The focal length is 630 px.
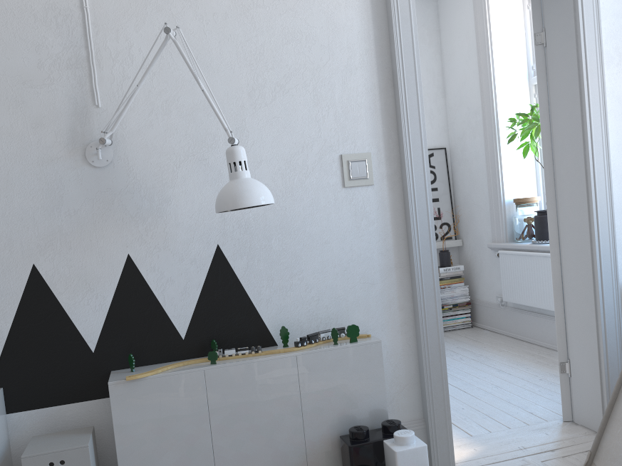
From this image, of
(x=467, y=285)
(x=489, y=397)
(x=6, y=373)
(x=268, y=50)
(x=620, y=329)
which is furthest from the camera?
(x=467, y=285)

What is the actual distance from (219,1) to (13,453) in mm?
1765

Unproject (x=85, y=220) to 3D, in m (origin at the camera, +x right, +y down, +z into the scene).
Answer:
(-0.79, -0.04, 2.25)

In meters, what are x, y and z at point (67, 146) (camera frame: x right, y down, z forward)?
(-0.85, -0.30, 2.23)

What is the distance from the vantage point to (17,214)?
2192mm

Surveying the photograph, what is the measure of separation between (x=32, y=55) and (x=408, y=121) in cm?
138

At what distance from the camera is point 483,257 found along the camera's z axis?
5270 millimetres

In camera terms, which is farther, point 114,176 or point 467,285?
point 467,285

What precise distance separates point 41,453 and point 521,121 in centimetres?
386

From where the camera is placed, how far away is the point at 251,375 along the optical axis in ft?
7.26

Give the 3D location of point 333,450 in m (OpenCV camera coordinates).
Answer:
(0.08, 0.80, 2.29)

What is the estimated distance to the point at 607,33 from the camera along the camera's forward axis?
9.08ft

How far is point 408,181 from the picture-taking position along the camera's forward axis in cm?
249

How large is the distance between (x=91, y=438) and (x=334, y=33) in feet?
5.62

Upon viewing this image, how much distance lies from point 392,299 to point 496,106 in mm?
2870

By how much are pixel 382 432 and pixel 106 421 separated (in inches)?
39.1

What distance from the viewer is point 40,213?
221 centimetres

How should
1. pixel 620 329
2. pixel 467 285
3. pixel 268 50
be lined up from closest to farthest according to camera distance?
1. pixel 268 50
2. pixel 620 329
3. pixel 467 285

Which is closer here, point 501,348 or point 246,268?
point 246,268

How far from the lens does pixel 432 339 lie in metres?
2.52

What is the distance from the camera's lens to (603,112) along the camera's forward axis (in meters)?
2.71

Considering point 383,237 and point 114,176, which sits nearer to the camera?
point 114,176

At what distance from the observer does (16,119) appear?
86.3 inches
